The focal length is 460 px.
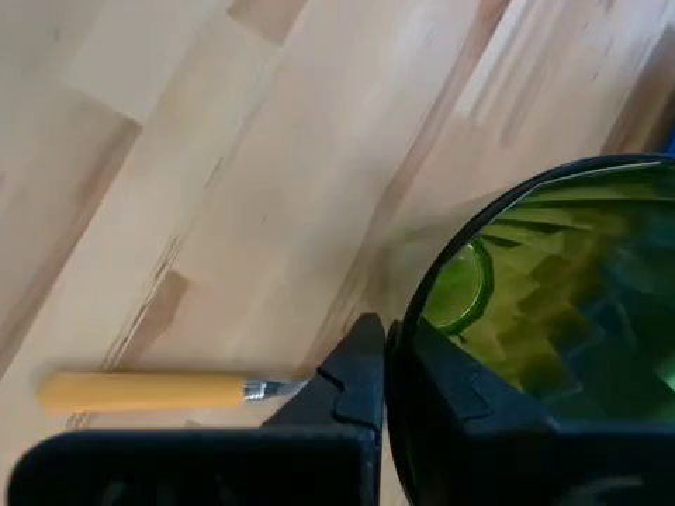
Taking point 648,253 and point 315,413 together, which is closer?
point 315,413

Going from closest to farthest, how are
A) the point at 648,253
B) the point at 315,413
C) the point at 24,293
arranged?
1. the point at 315,413
2. the point at 648,253
3. the point at 24,293

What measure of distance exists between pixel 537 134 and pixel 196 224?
0.640 feet

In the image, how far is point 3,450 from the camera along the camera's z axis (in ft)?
0.74

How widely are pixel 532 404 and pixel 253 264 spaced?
0.19m

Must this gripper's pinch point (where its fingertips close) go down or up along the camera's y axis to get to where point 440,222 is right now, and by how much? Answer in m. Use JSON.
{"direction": "up", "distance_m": 0.035}

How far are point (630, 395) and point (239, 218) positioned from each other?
18.3 cm

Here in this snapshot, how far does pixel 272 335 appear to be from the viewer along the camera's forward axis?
24.2 centimetres

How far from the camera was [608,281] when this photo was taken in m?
0.14

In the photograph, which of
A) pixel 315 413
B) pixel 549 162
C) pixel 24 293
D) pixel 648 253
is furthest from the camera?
pixel 549 162

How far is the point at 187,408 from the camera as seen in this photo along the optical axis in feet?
0.78

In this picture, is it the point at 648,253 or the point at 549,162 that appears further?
the point at 549,162

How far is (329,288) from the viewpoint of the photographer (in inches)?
9.63

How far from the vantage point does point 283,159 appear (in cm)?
23.9

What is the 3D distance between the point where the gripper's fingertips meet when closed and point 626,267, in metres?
0.08

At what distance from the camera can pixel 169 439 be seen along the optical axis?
0.04 m

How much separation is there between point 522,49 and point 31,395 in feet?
1.05

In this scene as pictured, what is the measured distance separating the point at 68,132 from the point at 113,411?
5.59 inches

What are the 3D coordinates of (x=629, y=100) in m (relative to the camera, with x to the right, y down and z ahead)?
(0.171, -0.090, 0.263)

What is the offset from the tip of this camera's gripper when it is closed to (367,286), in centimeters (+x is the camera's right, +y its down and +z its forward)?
(0.5, -0.1, 13.8)

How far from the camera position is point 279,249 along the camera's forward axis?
0.24 meters

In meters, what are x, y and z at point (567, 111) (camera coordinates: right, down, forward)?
(0.132, -0.081, 0.259)

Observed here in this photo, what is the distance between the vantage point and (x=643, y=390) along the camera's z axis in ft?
0.43

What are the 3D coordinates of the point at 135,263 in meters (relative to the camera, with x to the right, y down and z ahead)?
(-0.102, 0.005, 0.232)

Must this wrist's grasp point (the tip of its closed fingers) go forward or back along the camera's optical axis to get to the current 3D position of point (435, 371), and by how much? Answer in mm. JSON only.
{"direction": "back", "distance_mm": 35}

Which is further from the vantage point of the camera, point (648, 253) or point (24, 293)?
point (24, 293)

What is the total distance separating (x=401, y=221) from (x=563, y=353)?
12.0 centimetres
